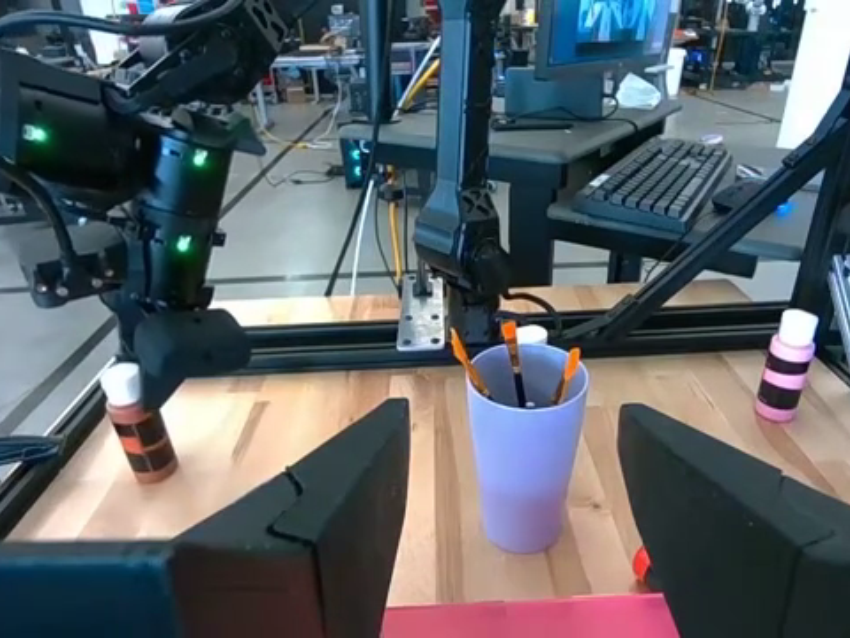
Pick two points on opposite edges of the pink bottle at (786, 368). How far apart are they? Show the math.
Physical span: about 10.1 cm
Endpoints: (773, 420), (802, 311)
Span in the image = sqrt((802 - 773)^2 + (420 - 311)^2) = 113 px
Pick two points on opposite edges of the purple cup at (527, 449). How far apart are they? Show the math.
Physical span: about 14.3 cm
Endpoints: (527, 344), (527, 552)
Span in the image = 552 - 344 = 208 px
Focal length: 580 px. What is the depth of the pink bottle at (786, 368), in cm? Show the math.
Depth = focal length * physical span / span in the image = 580 * 10.1 / 113 = 51.8 cm
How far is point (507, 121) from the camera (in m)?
1.038
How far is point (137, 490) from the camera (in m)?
0.456
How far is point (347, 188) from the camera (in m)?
4.108
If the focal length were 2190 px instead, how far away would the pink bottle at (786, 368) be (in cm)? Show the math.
Depth = focal length * physical span / span in the image = 2190 * 10.1 / 113 = 195.7 cm
